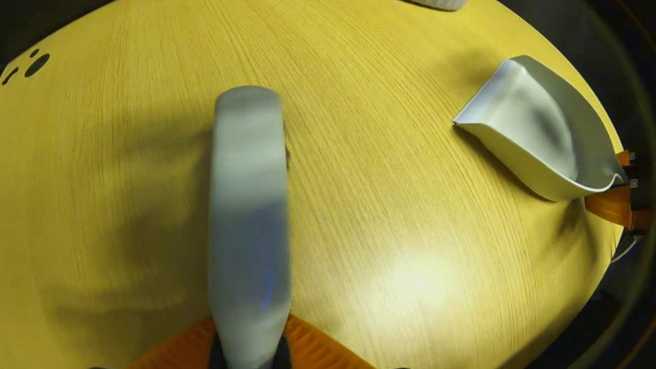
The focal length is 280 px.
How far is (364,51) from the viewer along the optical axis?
0.228 meters

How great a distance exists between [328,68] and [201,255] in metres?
0.193

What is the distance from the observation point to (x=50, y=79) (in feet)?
0.575

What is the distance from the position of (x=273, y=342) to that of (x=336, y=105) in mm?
181

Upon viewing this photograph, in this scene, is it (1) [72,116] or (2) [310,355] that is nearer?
(2) [310,355]

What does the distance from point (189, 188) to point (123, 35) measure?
0.860ft

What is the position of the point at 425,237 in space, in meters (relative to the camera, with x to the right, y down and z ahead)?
(0.072, 0.041, 0.183)

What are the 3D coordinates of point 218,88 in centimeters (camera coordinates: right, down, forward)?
(-8.3, -8.9, 19.1)

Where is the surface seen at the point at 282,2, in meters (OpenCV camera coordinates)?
(-0.031, -0.240, 0.245)

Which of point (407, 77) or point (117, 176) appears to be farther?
point (407, 77)

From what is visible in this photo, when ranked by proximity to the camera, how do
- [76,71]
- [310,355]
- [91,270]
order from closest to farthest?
[310,355], [91,270], [76,71]

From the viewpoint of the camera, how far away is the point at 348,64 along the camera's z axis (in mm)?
218

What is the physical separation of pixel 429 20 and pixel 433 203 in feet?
0.890

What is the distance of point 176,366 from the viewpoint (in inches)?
2.71

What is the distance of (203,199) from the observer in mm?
163

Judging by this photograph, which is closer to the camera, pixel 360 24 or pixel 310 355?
pixel 310 355

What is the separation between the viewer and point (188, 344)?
0.286 feet

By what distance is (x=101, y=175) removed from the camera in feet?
0.507

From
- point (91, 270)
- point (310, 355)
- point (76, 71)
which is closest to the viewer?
point (310, 355)

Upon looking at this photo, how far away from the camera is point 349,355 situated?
0.308 ft

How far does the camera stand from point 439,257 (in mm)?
180

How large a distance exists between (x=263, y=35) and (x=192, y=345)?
0.905 ft

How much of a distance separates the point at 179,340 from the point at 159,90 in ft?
0.708
